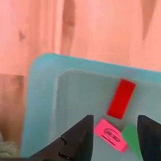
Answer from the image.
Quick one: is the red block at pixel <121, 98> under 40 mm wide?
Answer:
Yes.
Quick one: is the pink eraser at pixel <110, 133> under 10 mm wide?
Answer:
No.
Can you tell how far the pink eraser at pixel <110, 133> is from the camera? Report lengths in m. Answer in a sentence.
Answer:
The pink eraser at pixel <110, 133> sits 0.226 m from the camera.
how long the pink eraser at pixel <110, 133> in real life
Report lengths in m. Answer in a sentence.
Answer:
In real life, the pink eraser at pixel <110, 133> is about 0.051 m long.
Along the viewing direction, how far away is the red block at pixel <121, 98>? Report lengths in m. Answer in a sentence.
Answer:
The distance from the camera to the red block at pixel <121, 98> is 0.224 m.
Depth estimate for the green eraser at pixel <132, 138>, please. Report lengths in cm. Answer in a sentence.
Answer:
The z-distance from the camera to the green eraser at pixel <132, 138> is 22.2 cm.
